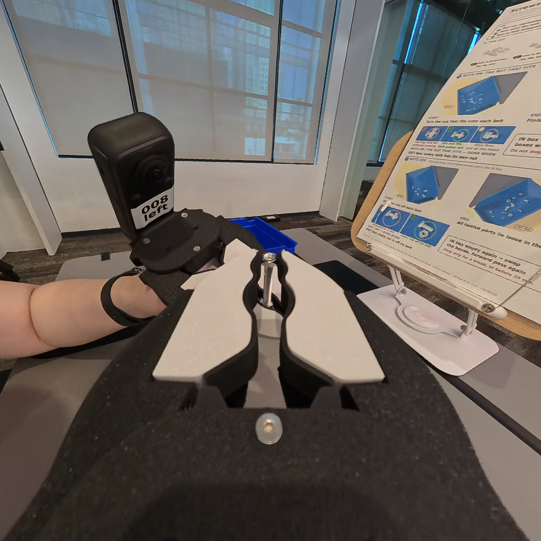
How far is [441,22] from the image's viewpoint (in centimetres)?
329.7

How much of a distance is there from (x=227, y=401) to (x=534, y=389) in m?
0.466

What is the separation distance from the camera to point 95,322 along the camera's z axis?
0.310m

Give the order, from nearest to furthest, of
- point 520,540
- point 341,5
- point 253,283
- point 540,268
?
point 520,540 < point 253,283 < point 540,268 < point 341,5

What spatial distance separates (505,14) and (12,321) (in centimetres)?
86.1

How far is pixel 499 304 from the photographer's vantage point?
0.952ft

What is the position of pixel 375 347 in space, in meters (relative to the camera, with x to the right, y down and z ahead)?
(0.033, 0.024, 0.071)

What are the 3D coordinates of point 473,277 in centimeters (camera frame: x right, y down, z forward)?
(28.1, 1.0, 31.5)

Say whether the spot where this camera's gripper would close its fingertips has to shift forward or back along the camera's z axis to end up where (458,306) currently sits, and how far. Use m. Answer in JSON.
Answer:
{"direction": "forward", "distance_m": 1.622}

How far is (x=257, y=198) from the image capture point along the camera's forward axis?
3171 millimetres

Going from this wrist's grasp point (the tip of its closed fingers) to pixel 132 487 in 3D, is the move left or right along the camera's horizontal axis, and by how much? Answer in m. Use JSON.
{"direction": "left", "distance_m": 0.024}

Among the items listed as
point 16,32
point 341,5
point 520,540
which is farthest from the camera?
point 341,5

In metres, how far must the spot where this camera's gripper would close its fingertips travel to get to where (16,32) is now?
2.960

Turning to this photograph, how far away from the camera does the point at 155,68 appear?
6.945ft

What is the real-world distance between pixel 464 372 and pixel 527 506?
0.161 meters

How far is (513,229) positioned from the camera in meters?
0.292

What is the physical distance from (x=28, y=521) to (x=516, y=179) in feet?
1.549

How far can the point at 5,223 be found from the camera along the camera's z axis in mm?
1909

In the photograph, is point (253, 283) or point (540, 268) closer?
point (253, 283)

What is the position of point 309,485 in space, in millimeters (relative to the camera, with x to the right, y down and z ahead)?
(7, 39, 41)

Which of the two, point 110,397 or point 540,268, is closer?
point 110,397

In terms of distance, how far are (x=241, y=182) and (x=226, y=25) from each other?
1452mm

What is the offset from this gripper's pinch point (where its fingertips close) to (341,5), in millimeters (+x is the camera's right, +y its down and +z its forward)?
(791, -2932, 2379)

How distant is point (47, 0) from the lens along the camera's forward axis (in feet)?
5.458

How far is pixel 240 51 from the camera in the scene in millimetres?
2354

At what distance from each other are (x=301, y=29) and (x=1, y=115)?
2902 millimetres

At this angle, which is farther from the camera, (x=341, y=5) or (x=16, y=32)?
(x=341, y=5)
